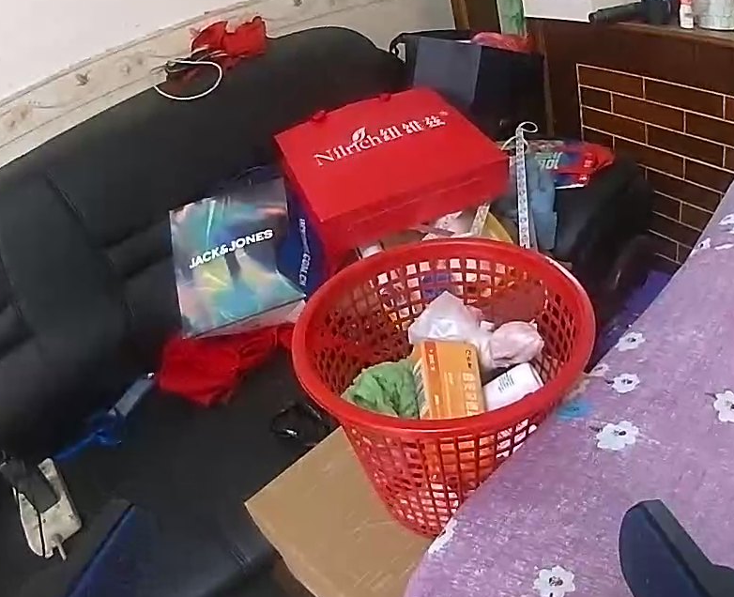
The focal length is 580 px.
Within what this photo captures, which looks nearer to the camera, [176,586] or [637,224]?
[176,586]

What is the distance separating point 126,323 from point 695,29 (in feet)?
4.106

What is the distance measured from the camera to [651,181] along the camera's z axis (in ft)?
3.836

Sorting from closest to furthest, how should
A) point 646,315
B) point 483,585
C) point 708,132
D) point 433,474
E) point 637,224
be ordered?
point 483,585 < point 433,474 < point 646,315 < point 708,132 < point 637,224

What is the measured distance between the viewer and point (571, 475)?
29.6cm

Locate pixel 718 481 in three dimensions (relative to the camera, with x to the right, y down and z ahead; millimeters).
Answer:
(198, 100, 269)

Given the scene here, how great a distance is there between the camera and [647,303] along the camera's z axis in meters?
1.141

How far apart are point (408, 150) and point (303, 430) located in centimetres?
52.3

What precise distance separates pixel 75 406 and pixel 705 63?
4.520 feet

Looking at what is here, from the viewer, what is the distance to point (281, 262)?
39.46 inches

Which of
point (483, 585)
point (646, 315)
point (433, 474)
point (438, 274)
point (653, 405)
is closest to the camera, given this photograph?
point (483, 585)

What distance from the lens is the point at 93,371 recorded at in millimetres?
1003

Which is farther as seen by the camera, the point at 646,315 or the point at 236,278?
the point at 236,278

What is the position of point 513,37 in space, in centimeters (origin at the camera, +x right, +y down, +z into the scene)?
(34.9, -64.2, 127.5)

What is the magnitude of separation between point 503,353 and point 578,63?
1.050m

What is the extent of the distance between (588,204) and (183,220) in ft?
2.570

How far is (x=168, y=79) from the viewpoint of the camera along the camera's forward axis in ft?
4.004

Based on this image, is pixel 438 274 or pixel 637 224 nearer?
pixel 438 274

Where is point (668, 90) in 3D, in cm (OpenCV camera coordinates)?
(61.2, -43.9, 101.8)

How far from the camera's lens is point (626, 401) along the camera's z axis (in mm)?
330

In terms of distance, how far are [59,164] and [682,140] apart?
1.265m

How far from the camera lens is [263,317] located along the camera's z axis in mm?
989

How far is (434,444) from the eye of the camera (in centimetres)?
33.8
